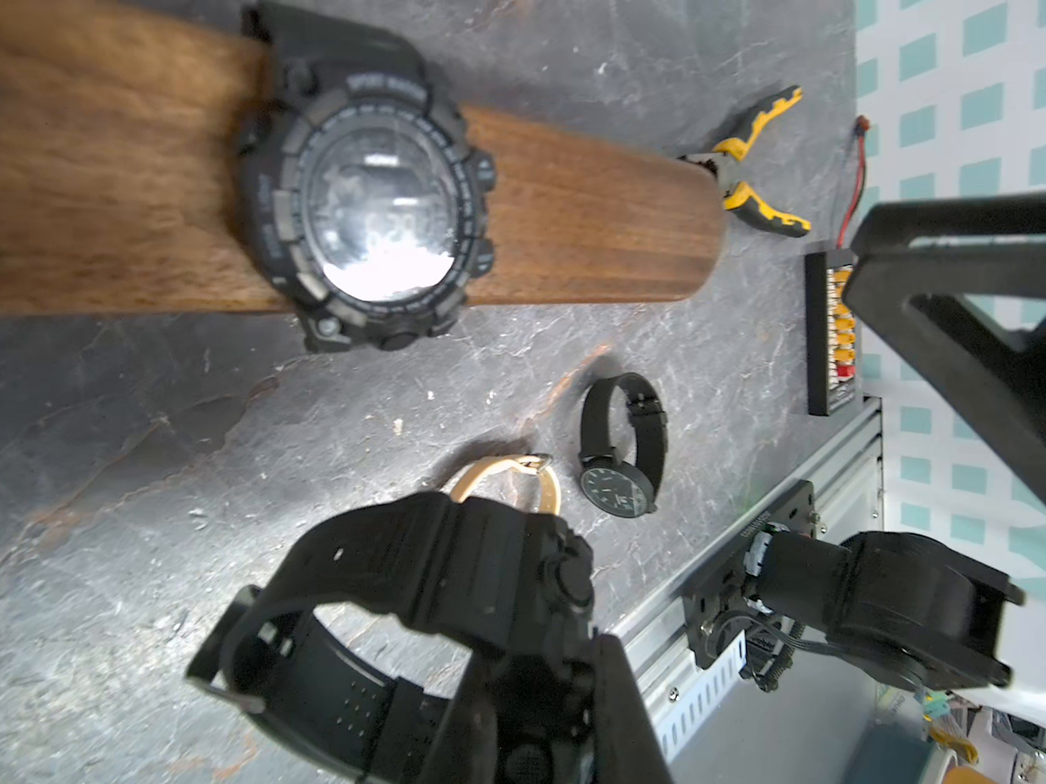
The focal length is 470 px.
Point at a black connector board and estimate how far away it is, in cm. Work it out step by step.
Position in the image: (828, 339)
Endpoints: (829, 251), (834, 409)
Size in the image = sqrt((834 - 829)^2 + (409 - 251)^2) = 158 px
Real size ≈ 13.7 cm
Depth = focal length * real size / size in the image = 470 * 13.7 / 158 = 40.8 cm
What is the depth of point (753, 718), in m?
0.414
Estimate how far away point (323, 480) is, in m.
0.182
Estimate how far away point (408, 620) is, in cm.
8.3
